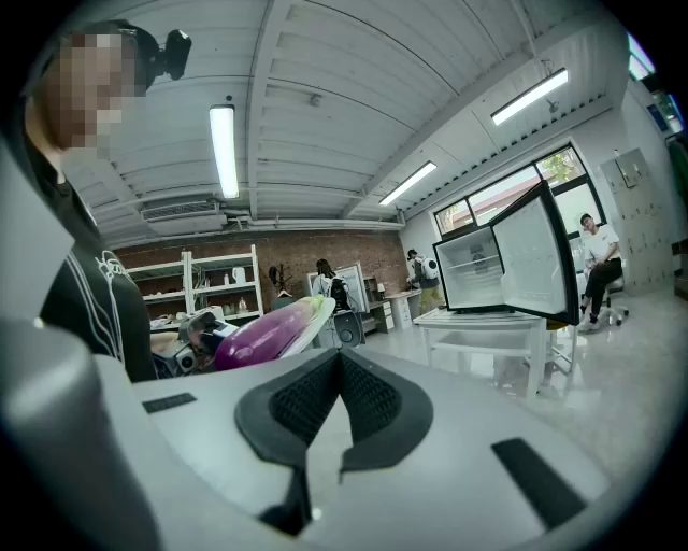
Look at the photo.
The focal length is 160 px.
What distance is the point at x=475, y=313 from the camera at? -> 81.1 cm
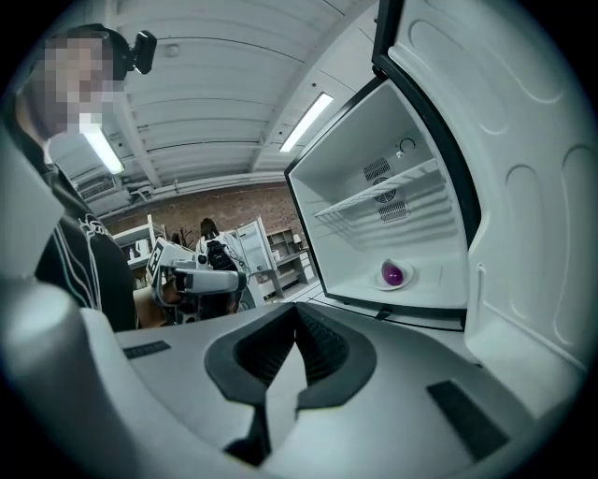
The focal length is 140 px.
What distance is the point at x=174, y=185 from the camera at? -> 193.9 cm
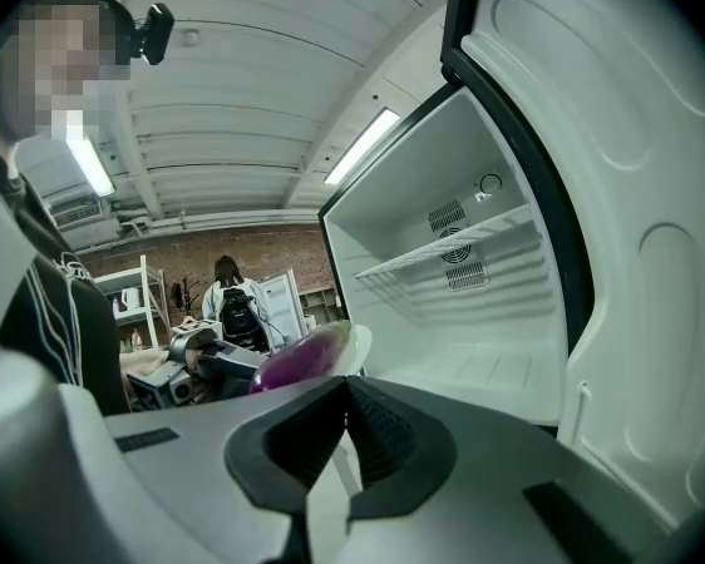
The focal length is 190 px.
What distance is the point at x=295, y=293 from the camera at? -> 199.7 cm
